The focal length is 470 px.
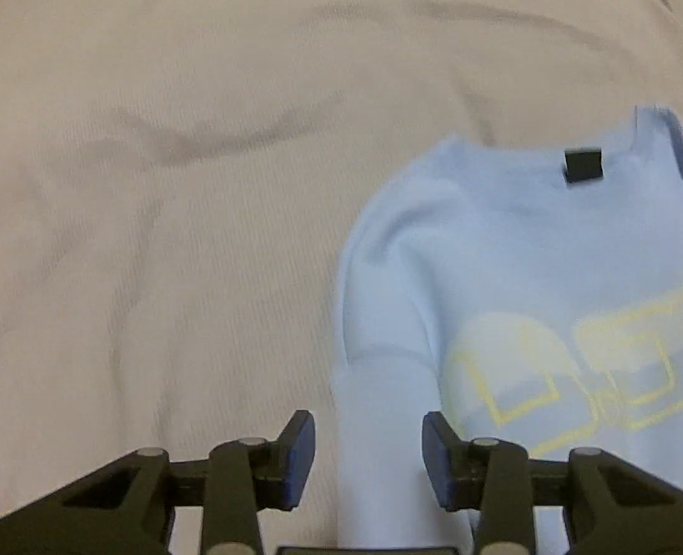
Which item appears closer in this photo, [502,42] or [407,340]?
[407,340]

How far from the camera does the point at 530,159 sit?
0.31m

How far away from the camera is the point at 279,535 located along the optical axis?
22.5cm

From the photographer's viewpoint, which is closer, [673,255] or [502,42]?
[673,255]

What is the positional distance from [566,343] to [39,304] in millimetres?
385

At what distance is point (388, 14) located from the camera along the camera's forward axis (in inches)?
15.90

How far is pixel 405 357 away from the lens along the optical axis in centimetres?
24.9

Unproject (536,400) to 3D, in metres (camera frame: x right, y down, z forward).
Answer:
(0.107, 0.067, 0.234)

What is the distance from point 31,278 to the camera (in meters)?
0.33

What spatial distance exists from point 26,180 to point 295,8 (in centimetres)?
32.2

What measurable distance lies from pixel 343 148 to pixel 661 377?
271 mm

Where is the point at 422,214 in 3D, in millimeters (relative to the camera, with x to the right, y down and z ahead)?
(51, -41, 293)

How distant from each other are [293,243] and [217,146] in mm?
117

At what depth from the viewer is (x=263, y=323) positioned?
0.29m

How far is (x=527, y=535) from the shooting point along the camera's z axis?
61 mm

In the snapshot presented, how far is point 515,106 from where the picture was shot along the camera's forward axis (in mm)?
338

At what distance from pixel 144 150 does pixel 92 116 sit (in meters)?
0.10

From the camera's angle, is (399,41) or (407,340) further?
(399,41)

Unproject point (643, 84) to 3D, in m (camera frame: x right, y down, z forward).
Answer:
(0.276, -0.188, 0.340)

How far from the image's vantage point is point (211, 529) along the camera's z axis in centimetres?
6.5

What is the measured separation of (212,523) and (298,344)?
0.21m
